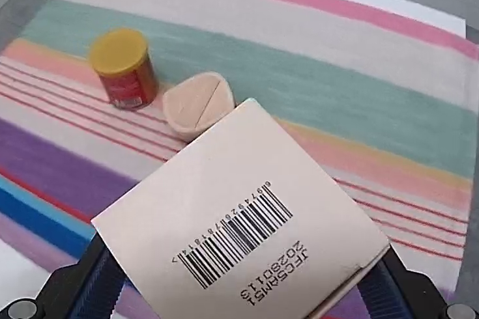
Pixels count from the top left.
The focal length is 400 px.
Prompt: Which would be more likely to stick out past the edges of a small coaster if placed on it, the yellow lid or the barcode?
Response: The yellow lid

Prompt: If a vertical line swept across the image from right to left, which would it hit last: the yellow lid or the barcode?
Response: The yellow lid

Prompt: To centre the yellow lid in the next shot, should the wrist yaw left or right?
Response: Left

Prompt: If a lamp at the camera lit two equally pale objects, which would get more light, the barcode or the yellow lid?
Response: The barcode

Prompt: If you set aside whichever of the barcode and the yellow lid is farther from the camera, is the barcode what remains?
Response: Yes

Prompt: The left gripper takes the barcode and the right gripper takes the yellow lid, both held across their width. Which gripper is opened further, left arm or right arm?
Response: Right arm

